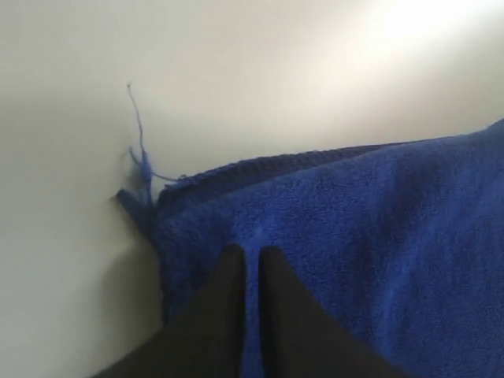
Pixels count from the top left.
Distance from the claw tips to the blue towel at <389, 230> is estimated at nine centimetres.
